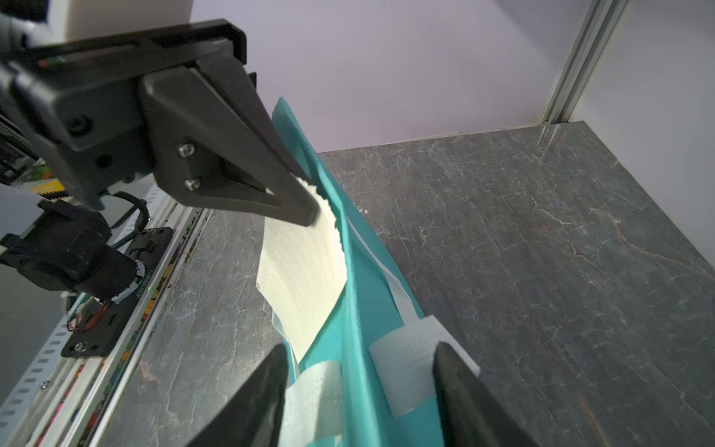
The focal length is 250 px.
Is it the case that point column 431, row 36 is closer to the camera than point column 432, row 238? No.
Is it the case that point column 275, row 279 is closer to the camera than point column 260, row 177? No.
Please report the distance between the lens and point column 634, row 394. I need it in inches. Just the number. 9.2
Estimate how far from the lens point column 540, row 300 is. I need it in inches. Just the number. 11.5
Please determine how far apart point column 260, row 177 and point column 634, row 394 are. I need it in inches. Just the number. 14.4
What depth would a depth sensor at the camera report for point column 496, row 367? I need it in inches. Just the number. 10.3
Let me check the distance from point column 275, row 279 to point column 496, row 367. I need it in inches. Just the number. 9.7
